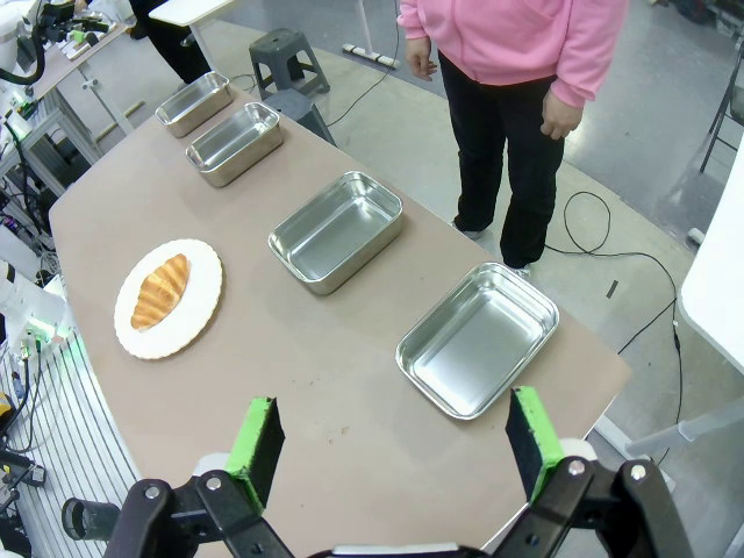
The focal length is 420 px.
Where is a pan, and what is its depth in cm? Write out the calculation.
Location: (433, 372)
Edges: (440, 301), (517, 377)
Size in pixels = sqrt((517 - 440)**2 + (377 - 301)**2) = 108 px
Actual size ~ 13.0 cm
Depth = focal length * actual size / size in pixels = 420 * 13.0 / 108 = 50.6 cm
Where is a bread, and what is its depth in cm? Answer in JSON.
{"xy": [161, 292], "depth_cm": 62.3}
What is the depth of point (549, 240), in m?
1.569
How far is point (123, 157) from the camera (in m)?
0.909
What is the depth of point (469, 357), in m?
0.517
